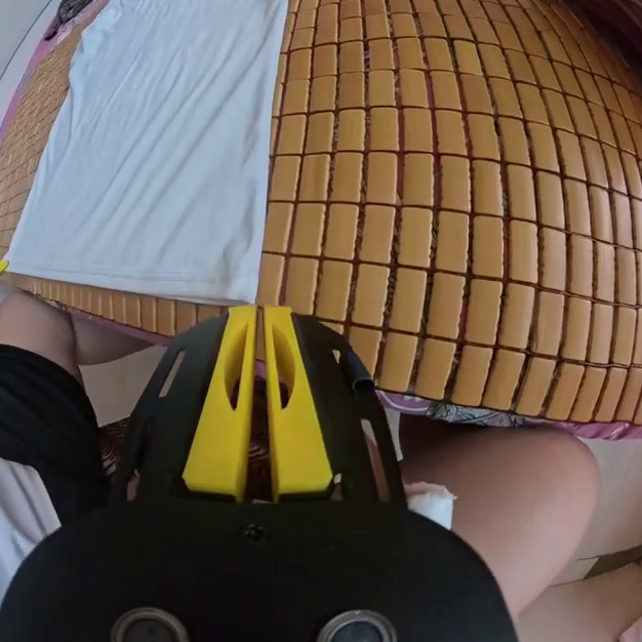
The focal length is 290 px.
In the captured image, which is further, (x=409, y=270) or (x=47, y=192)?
(x=47, y=192)

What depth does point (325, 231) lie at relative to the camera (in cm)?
17.9

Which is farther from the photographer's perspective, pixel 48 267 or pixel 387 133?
pixel 48 267

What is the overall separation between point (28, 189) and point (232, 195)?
477 millimetres

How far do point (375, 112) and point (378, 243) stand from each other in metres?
0.09

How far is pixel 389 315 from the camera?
0.17 meters

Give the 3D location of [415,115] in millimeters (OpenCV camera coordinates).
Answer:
(69, -131, 159)

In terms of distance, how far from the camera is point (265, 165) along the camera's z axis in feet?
0.62

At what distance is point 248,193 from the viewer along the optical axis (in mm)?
194

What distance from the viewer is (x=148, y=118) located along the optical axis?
8.62 inches

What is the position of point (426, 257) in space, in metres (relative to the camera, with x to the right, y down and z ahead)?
(0.062, -0.035, 0.162)

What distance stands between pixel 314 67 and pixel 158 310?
0.24 meters

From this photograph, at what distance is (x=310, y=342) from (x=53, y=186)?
45.4cm

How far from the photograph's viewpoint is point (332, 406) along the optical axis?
7.8cm

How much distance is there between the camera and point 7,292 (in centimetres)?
30.3

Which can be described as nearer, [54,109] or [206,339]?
[206,339]

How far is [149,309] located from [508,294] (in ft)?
0.87

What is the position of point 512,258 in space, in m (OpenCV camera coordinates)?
(0.113, -0.034, 0.150)

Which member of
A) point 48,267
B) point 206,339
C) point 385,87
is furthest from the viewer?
point 48,267

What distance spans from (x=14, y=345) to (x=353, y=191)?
1.590 feet

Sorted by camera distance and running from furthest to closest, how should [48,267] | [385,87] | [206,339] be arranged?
[48,267] > [385,87] > [206,339]

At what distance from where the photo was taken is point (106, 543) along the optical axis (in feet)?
0.11

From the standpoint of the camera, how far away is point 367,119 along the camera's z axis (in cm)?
16.9
